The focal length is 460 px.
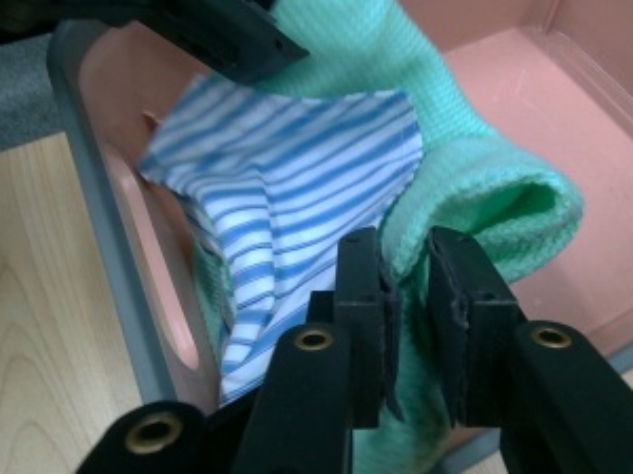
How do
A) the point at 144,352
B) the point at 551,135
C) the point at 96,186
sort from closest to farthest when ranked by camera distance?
the point at 144,352, the point at 96,186, the point at 551,135

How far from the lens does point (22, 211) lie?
0.788ft

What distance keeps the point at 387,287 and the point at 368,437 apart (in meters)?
0.030

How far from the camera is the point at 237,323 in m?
0.119

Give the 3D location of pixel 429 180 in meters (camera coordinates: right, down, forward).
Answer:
(0.029, -0.014, 0.113)

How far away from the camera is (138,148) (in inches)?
8.18

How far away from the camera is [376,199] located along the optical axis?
129 mm

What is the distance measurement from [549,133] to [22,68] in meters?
1.321

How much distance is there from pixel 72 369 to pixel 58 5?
15.1 cm

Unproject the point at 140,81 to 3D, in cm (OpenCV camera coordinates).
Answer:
(-7.2, -6.5, 19.7)

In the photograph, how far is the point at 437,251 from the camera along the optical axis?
0.091m

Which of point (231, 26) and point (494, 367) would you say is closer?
point (494, 367)

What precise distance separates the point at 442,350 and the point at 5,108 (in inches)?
52.19

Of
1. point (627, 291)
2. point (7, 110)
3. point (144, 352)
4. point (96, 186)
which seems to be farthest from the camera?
point (7, 110)

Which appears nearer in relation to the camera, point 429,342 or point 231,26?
point 429,342

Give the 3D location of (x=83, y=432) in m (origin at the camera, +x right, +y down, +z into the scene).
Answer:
(-0.091, 0.078, 0.190)

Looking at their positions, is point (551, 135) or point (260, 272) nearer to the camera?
point (260, 272)

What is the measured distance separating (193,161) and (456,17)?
0.178 m

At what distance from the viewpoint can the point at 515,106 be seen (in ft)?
0.797

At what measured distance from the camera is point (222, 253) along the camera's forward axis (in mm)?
133

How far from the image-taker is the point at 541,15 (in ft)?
0.864

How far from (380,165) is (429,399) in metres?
0.070

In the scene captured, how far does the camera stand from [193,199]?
14.6 cm
